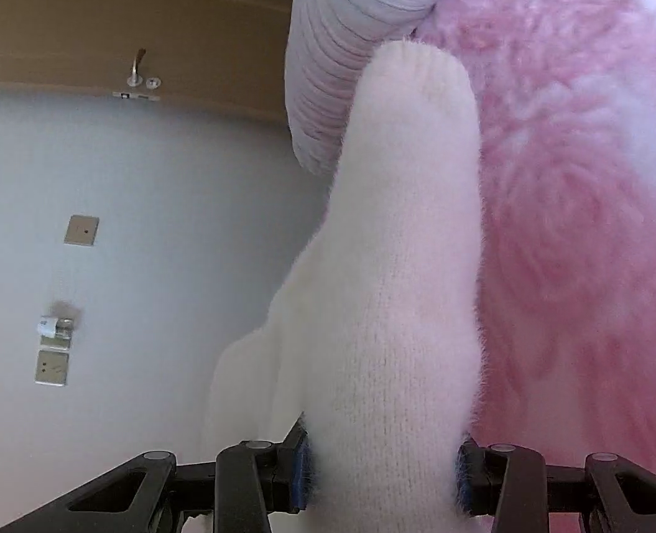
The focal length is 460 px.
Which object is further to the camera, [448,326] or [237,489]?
[448,326]

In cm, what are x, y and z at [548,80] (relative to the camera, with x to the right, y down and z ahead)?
(12.0, -10.9, 22.8)

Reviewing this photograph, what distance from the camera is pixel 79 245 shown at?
1.269 meters

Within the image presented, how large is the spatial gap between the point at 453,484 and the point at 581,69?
218 millimetres

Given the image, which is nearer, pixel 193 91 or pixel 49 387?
pixel 49 387

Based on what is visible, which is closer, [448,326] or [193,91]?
[448,326]

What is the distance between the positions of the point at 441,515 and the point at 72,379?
1294 millimetres

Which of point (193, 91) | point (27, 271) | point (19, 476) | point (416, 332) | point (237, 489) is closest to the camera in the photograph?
point (237, 489)

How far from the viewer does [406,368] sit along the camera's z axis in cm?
10.9

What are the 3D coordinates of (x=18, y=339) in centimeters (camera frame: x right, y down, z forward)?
(-90.1, 18.0, 111.6)

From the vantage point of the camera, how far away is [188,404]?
118.7cm

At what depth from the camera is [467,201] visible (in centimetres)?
14.2

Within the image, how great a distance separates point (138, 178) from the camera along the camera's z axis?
1.403m

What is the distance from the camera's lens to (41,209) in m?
1.266

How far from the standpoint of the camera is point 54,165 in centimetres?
132.6

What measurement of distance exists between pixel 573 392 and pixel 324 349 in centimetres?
13.5

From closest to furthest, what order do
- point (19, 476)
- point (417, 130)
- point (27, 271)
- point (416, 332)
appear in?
point (416, 332), point (417, 130), point (19, 476), point (27, 271)

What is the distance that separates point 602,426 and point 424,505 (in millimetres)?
120

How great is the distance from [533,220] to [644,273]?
76 mm

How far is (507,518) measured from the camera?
0.207ft

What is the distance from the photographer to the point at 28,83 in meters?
1.272

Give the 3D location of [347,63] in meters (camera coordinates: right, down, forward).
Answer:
(0.015, -0.205, 0.437)

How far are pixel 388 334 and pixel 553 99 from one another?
189mm
